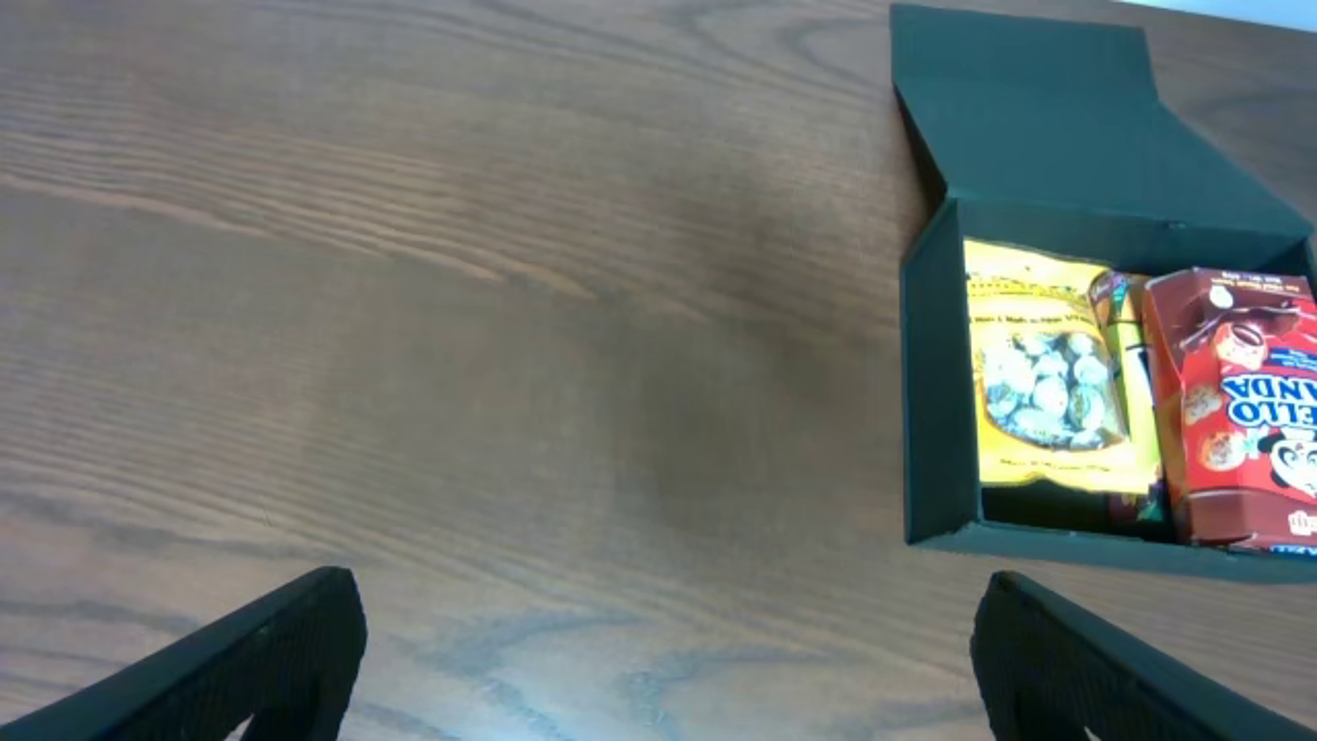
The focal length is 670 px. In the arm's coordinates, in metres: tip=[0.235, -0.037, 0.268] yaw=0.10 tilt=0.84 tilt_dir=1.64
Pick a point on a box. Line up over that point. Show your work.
Box: pixel (1066, 171)
Where the gripper would land: (637, 633)
Gap right in the image ≈ 0.249 m
Gap up in the image ≈ 0.258 m
Image right, in the arm's axes = (cos(yaw), sin(yaw)) = (cos(0.10), sin(0.10)) = (0.995, 0.100)
Image up, in the arm's axes = (-sin(yaw), cos(yaw)) = (-0.100, 0.995)
Move = gap right * image right + gap up * image up = 0.249 * (0.995, 0.100) + 0.258 * (-0.100, 0.995) = (0.222, 0.282) m
New position = tip + move = (0.235, -0.037) + (0.222, 0.282) = (0.457, 0.245) m
Distance to move = sqrt(0.222^2 + 0.282^2) = 0.359 m
Lined up before moving (within 0.02 m)? 0.359 >= 0.02, so no
